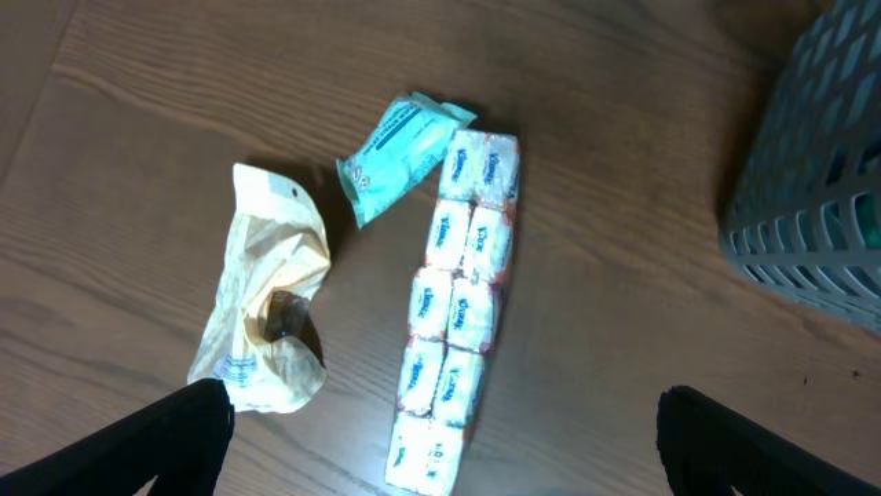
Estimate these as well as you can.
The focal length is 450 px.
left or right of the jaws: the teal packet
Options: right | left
left
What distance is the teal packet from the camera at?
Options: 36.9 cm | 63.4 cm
36.9 cm
